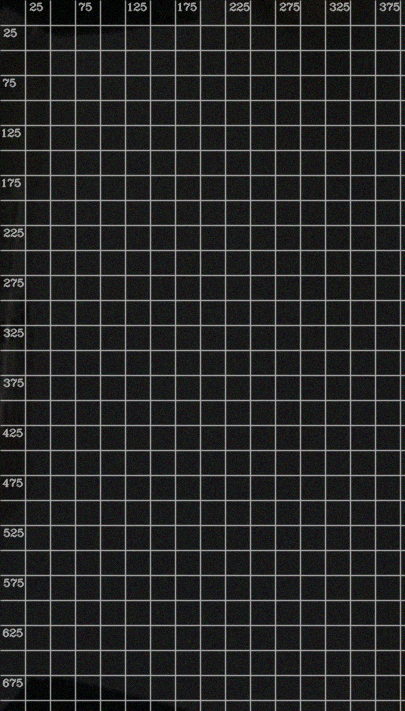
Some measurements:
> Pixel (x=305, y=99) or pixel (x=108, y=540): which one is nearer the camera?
pixel (x=108, y=540)
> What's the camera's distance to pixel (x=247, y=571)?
26 cm
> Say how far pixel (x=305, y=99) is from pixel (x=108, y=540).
20 cm
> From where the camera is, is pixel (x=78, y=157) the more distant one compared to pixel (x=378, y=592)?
nope
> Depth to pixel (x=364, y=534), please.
33 cm
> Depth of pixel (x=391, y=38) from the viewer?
36 cm
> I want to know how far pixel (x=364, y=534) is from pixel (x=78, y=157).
23 cm
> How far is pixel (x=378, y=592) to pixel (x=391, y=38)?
30 cm
